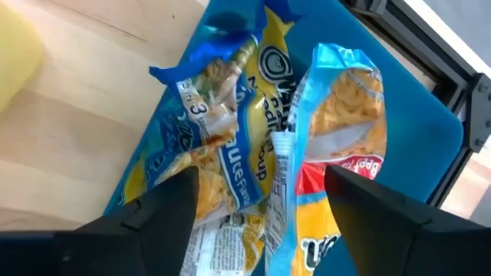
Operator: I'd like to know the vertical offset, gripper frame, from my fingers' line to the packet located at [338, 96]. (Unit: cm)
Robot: 3.3 up
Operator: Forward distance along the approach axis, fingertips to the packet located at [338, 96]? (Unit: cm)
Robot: 1.5
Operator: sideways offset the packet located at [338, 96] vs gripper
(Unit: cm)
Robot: 3.1 right
